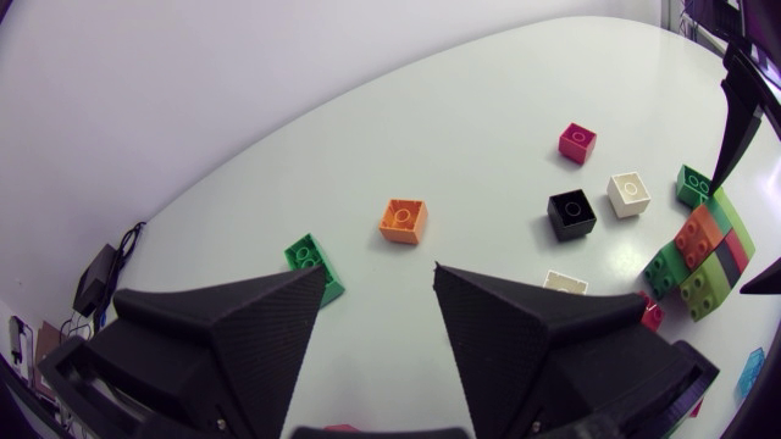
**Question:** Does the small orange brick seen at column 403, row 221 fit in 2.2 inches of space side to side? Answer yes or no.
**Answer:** yes

